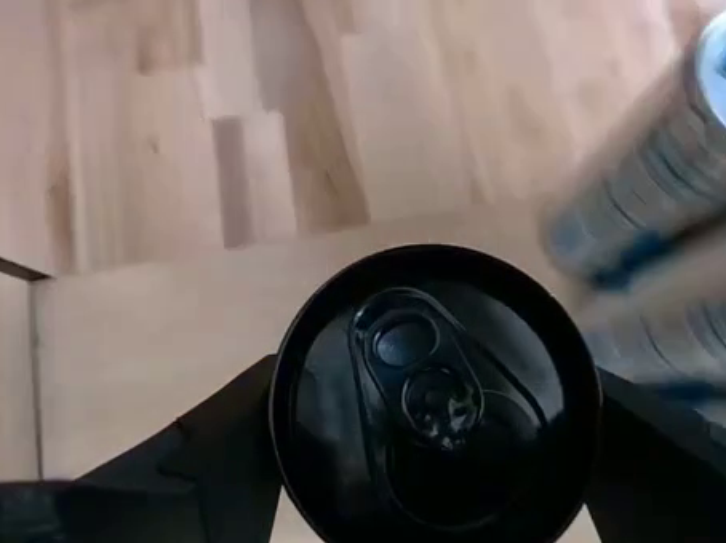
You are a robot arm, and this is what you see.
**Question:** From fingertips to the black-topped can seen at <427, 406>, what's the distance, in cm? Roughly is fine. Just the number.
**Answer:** 2

